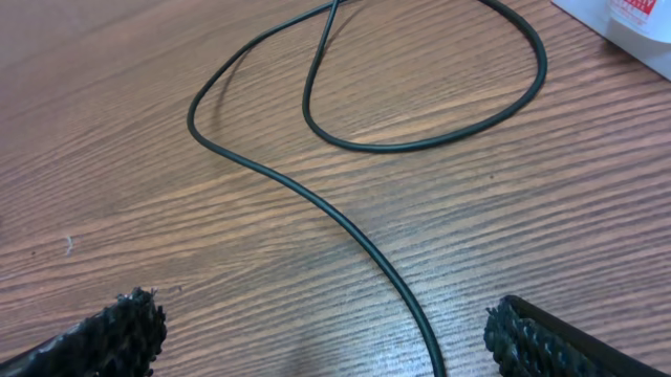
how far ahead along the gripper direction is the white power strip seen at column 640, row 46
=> approximately 12.0 centimetres
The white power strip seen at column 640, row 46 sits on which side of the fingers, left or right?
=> right
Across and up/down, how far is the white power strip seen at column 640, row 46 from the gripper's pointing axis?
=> right: 16.0 centimetres and up: 6.5 centimetres
